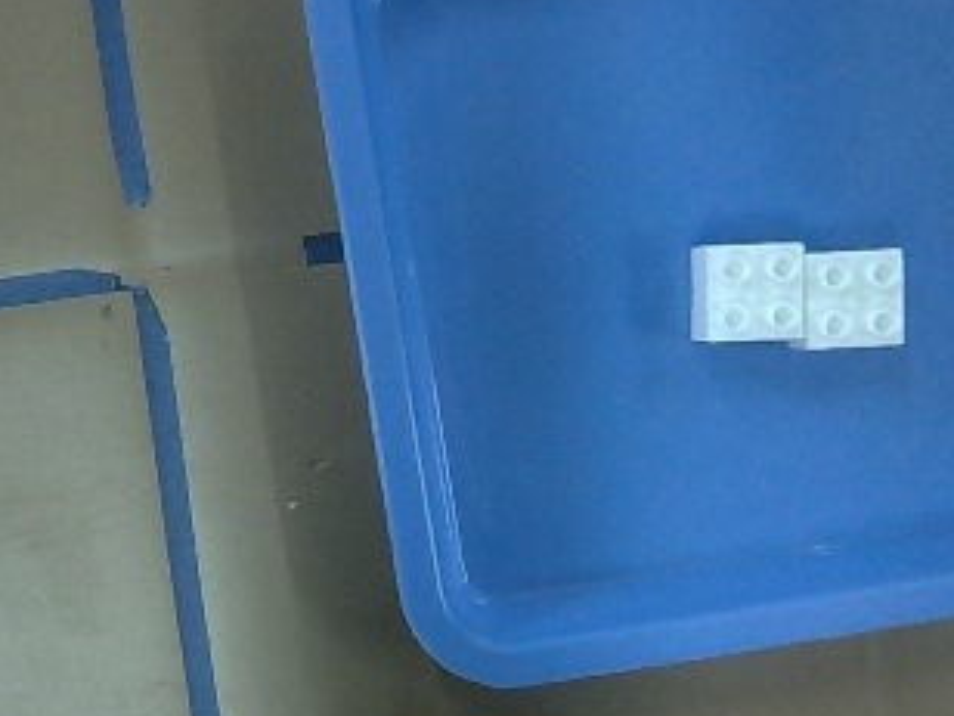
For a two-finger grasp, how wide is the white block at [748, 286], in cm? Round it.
4 cm
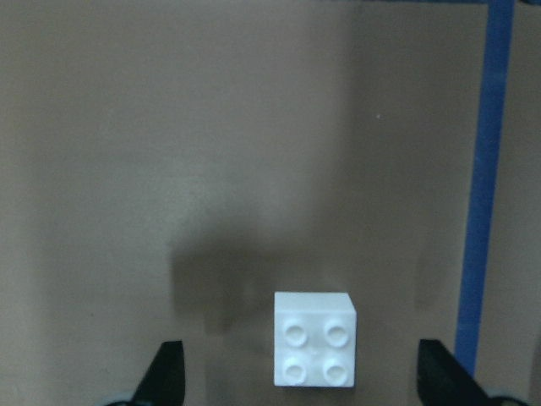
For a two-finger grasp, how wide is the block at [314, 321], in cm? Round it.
3 cm
